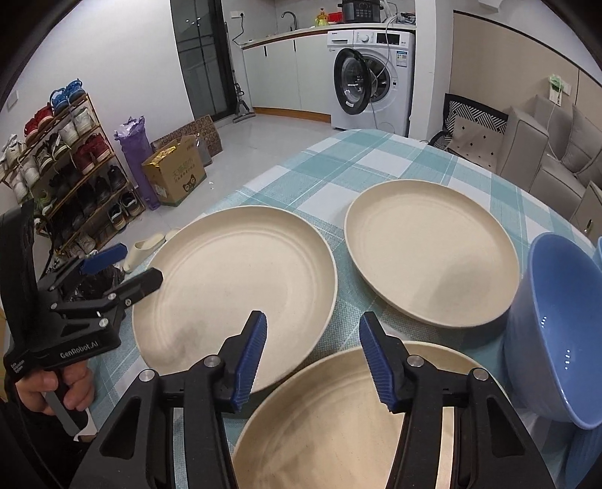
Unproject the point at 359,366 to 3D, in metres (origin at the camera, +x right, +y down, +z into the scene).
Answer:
(0.031, 0.067, 0.134)

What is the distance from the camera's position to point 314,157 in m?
0.35

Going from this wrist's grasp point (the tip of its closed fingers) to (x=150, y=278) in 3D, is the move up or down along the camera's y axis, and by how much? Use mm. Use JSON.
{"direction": "up", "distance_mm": 23}

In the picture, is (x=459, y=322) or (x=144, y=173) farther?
(x=144, y=173)

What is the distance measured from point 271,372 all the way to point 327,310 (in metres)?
0.06

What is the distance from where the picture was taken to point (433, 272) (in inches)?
7.59

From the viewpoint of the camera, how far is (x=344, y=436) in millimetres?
112

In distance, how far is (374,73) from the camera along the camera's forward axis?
41.27 inches

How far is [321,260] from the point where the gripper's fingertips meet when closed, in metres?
0.07

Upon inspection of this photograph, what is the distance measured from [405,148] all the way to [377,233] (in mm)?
254

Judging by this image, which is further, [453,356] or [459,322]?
[459,322]

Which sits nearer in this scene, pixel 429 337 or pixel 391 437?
pixel 391 437

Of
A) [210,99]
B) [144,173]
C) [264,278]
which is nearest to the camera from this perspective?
[264,278]

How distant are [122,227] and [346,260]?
5.136ft

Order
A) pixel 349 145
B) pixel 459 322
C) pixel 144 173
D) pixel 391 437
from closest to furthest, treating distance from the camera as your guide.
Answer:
pixel 391 437
pixel 459 322
pixel 349 145
pixel 144 173

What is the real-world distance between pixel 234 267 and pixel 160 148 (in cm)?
153.5

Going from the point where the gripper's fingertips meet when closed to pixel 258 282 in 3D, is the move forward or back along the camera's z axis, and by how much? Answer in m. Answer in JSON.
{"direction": "forward", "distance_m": 0.072}

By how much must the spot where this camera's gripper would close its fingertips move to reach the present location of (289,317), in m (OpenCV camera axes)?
(-0.019, 0.008, 0.047)

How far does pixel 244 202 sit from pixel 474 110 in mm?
1894

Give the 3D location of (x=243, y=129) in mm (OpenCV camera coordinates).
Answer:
(-637, -1240, 1858)

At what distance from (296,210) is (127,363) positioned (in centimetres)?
24.7

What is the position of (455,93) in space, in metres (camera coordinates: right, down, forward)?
(1.119, -1.293, 1.164)

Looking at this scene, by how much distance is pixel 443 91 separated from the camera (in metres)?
1.08

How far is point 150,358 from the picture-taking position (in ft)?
0.48

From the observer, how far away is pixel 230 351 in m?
0.08

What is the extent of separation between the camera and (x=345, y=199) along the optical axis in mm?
270

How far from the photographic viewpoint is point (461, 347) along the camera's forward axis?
0.15 metres
